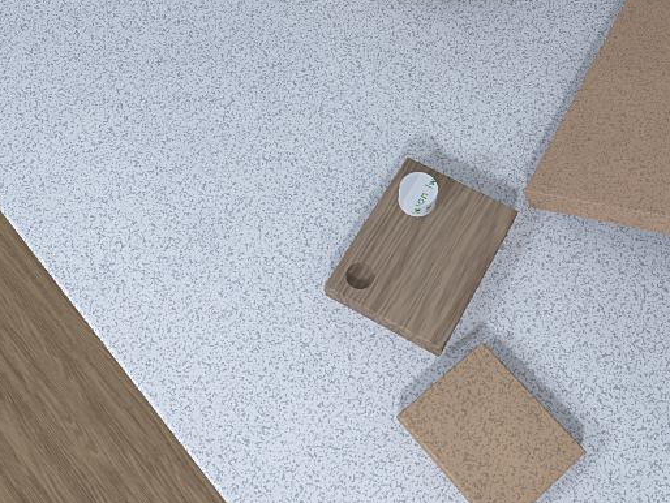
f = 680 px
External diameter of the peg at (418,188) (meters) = 0.020
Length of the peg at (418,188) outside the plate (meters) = 0.012
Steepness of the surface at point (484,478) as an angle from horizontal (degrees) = 0
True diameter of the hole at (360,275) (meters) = 0.015
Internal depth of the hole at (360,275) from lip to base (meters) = 0.005
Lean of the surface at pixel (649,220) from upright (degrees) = 1
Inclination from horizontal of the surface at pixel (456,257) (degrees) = 0
